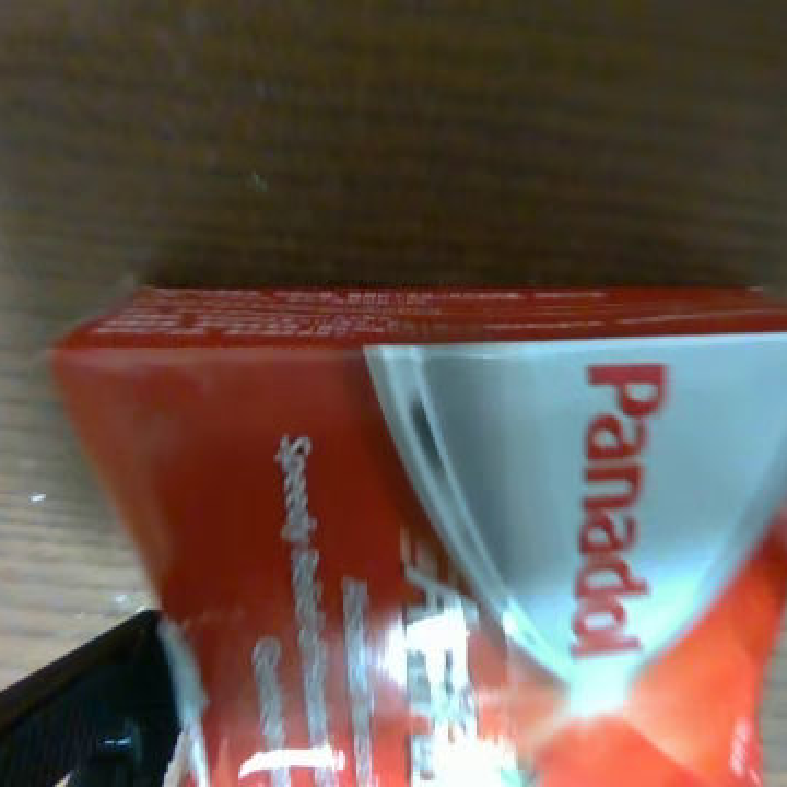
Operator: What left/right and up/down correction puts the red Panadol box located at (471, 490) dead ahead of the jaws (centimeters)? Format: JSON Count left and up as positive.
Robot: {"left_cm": 0.1, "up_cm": 3.0}
